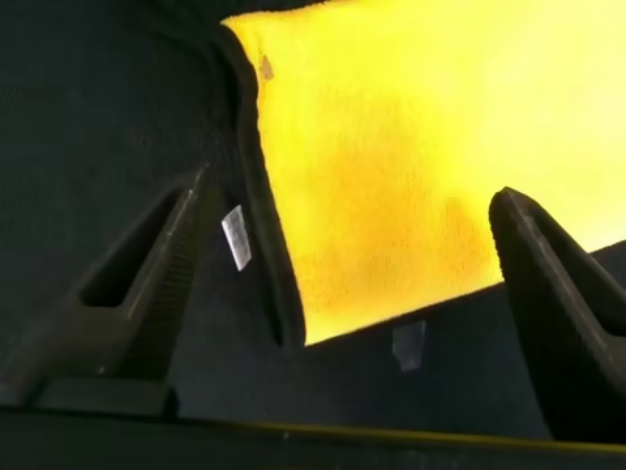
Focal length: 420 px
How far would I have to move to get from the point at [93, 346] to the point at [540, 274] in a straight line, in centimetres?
about 9.6 cm
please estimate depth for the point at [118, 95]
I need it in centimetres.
about 17.4 cm
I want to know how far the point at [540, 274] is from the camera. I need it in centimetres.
about 9.9 cm
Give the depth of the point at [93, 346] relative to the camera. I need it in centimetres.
about 7.1 cm
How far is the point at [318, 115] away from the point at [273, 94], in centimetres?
about 2.1 cm
